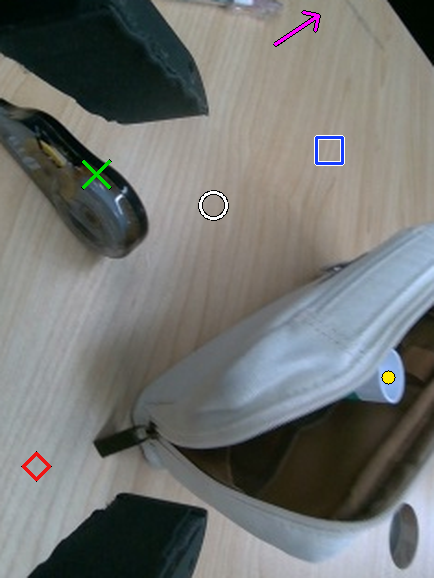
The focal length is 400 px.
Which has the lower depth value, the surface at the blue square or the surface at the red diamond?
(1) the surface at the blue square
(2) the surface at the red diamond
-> (2) the surface at the red diamond
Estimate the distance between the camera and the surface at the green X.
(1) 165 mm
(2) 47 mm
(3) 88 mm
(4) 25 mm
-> (1) 165 mm
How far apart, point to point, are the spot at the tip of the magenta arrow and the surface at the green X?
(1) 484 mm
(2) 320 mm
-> (2) 320 mm
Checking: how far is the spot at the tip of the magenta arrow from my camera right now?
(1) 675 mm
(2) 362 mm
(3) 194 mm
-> (2) 362 mm
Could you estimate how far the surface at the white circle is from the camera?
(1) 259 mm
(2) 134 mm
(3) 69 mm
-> (1) 259 mm
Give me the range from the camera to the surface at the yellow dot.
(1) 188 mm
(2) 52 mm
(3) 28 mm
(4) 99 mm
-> (1) 188 mm
